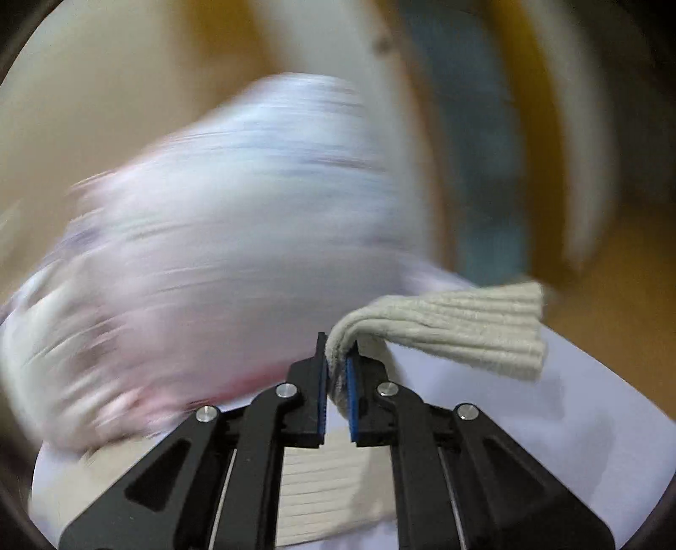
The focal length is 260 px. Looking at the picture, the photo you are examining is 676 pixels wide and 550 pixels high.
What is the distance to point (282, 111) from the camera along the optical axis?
29.7 centimetres

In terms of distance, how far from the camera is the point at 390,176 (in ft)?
1.03

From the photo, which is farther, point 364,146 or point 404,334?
point 364,146

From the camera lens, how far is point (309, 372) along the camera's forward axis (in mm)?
91

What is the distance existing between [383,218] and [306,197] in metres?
0.10

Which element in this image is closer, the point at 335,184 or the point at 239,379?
the point at 335,184

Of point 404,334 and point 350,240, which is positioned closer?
point 404,334

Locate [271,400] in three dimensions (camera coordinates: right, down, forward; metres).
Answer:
(-0.020, 0.037, 0.071)

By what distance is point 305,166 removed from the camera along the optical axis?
283 mm

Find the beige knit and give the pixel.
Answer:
(456, 325)

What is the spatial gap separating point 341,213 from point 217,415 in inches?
10.46

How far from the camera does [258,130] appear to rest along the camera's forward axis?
0.29 m

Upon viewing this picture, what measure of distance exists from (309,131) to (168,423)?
0.46 meters

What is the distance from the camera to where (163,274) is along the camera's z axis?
289 millimetres

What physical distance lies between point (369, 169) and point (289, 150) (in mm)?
101

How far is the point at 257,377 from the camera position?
348 mm

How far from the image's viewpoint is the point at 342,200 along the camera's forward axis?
11.61 inches

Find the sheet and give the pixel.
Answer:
(570, 423)

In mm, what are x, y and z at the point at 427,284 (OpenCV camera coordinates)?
(135, 8, 373)
